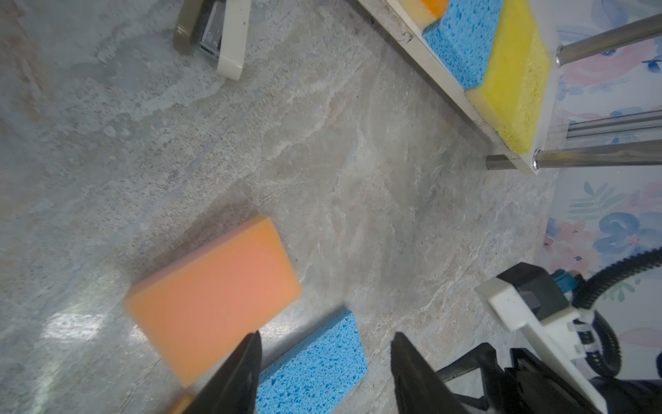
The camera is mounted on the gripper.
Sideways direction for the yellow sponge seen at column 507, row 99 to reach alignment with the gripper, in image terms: left.
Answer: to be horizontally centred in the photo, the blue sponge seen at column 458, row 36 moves left.
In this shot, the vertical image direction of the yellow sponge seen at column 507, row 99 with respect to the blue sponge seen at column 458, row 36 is down.
